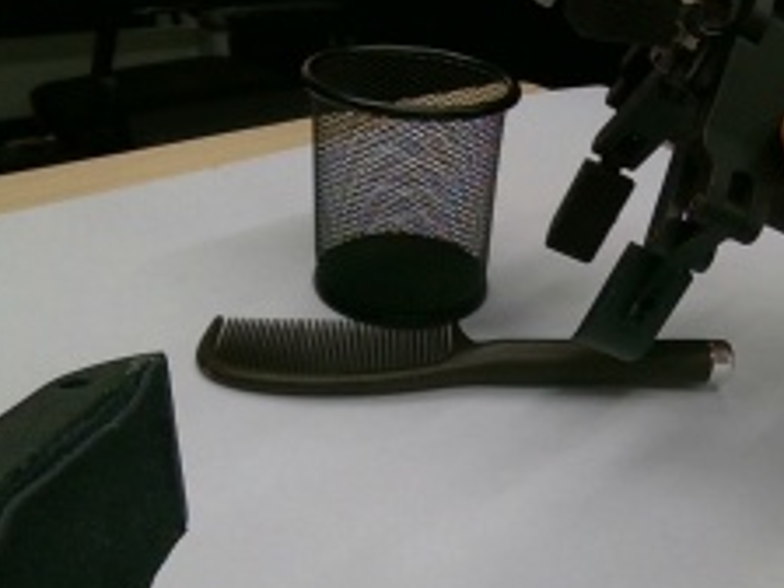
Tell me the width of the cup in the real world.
7.5 centimeters.
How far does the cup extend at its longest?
12.8 centimeters.
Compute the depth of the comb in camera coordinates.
30.8 centimeters.
